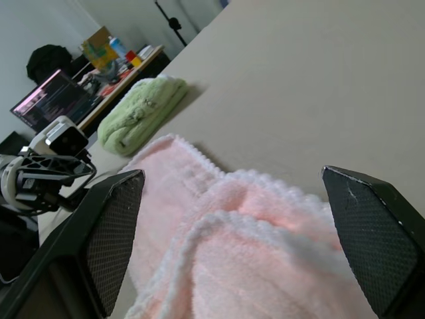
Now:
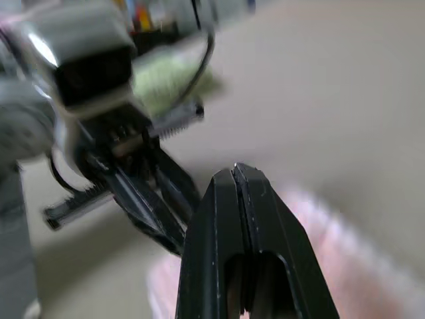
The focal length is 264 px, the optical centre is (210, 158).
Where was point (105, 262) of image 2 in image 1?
hidden
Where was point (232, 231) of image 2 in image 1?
on the gripper
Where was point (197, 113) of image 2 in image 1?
moved
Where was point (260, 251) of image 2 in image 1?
on the gripper
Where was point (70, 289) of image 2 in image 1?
out of view
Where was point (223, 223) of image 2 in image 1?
on the gripper
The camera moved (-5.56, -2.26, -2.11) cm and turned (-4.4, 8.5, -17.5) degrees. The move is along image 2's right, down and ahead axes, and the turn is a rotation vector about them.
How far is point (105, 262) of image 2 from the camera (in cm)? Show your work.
In image 1: hidden, so can't triangulate
Depth by eye ≈ 22.9 cm
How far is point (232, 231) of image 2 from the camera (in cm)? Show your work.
In image 1: it moves with the camera, so can't triangulate
Depth by eye ≈ 6.3 cm
